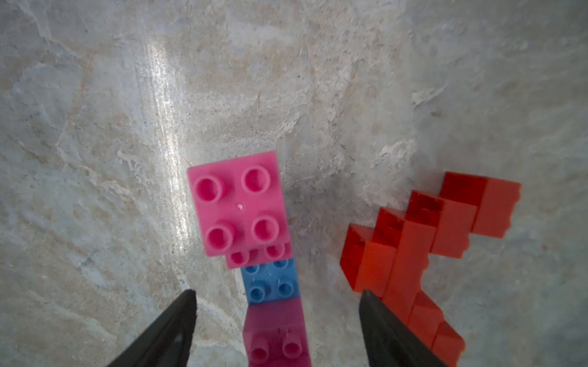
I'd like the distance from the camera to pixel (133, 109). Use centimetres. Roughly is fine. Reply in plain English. Around 14 cm.
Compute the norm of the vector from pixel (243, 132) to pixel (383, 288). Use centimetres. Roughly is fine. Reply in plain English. My estimate is 13 cm.
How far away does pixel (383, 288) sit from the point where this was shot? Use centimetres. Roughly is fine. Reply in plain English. I'd say 13 cm.
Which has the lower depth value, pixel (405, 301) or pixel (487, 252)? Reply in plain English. Pixel (405, 301) is in front.
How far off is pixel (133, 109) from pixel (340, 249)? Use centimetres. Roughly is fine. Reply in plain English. 18 cm or so.
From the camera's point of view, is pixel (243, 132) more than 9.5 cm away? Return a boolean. True
